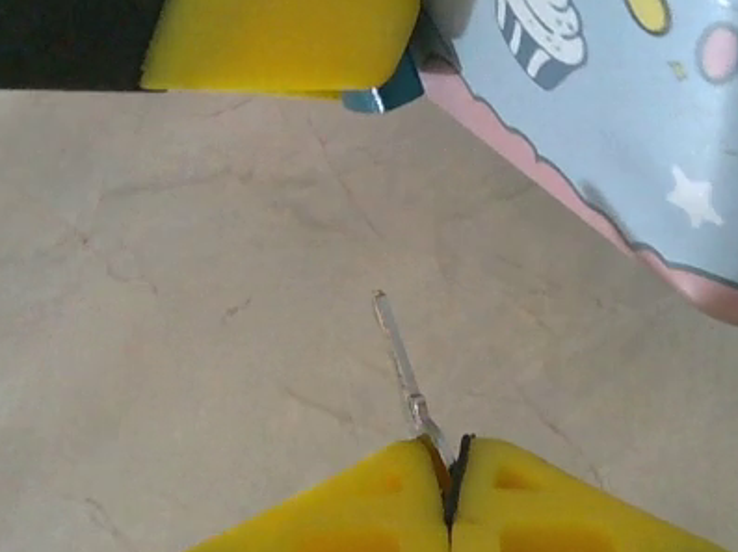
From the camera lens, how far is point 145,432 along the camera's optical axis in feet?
0.762

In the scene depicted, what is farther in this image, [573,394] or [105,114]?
[105,114]

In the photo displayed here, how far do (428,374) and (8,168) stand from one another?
0.789 feet

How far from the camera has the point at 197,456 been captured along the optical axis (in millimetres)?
218

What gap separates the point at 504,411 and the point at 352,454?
4.2cm

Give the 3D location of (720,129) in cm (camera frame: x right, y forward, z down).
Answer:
(3.2, 6.2, -1.3)

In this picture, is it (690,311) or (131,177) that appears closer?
(690,311)

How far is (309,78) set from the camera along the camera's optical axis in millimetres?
93

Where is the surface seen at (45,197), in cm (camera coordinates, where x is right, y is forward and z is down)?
(-13.2, 30.9, -3.3)

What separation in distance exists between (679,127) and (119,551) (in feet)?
0.678

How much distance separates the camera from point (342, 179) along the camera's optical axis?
0.732 ft

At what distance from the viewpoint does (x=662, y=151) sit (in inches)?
2.74

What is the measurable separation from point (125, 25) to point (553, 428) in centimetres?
12.4

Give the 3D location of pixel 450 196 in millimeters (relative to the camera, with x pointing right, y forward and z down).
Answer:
(23, 199, -22)

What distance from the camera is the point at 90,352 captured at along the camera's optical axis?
0.852ft

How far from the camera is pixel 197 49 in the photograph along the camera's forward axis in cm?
8.1

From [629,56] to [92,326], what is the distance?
233 mm

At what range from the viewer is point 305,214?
22.7 cm

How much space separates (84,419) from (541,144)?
0.668 feet

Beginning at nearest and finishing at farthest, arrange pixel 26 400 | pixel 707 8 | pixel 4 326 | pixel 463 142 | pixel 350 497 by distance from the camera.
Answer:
pixel 707 8, pixel 350 497, pixel 463 142, pixel 26 400, pixel 4 326

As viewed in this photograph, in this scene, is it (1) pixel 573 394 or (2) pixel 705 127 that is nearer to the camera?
(2) pixel 705 127

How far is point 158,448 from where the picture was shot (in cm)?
22.7

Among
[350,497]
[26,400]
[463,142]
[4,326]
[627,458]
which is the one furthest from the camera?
[4,326]
